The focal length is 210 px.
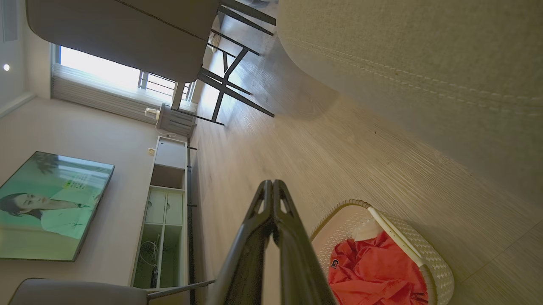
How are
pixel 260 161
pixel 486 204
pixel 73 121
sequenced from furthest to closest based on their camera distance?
pixel 73 121
pixel 260 161
pixel 486 204

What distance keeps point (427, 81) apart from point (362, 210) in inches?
13.21

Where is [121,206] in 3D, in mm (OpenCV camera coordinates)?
(-1602, 593, 2233)

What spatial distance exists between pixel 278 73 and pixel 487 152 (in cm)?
112.2

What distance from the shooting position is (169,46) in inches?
31.85

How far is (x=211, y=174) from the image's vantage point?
205.5 cm

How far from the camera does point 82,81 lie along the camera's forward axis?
129.00 inches

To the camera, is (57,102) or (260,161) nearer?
(260,161)

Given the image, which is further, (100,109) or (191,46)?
(100,109)

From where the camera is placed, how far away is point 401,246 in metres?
0.308

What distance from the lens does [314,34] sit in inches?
11.21

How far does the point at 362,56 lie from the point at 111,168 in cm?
311.4

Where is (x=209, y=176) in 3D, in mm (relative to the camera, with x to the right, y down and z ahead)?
(-620, 245, 2132)

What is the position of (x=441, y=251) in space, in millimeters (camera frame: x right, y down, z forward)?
(321, 187, 382)

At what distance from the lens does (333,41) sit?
25.0 centimetres

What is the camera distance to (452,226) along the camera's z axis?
377 millimetres

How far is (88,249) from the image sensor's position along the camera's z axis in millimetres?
1745

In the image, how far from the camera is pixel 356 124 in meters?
0.629

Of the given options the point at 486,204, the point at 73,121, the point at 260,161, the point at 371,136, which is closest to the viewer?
the point at 486,204

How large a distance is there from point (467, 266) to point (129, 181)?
3059mm

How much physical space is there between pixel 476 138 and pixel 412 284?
0.303 meters

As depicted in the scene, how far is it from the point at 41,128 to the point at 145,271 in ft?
8.541

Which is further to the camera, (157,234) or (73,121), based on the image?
(73,121)
